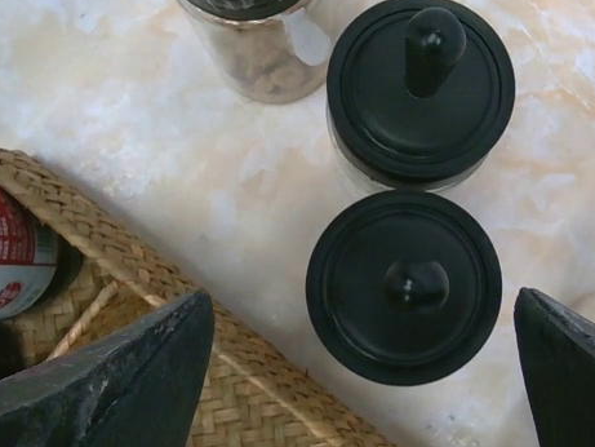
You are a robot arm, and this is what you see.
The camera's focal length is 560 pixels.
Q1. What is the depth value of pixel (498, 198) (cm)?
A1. Close to 27.7 cm.

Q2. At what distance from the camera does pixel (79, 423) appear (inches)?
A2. Approximately 3.4 in.

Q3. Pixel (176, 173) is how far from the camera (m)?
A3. That's 0.297 m.

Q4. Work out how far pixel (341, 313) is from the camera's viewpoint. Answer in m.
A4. Roughly 0.171 m from the viewpoint.

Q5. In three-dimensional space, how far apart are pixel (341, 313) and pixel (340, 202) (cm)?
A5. About 12.2 cm.

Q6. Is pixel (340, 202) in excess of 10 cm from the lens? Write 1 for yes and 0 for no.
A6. 1

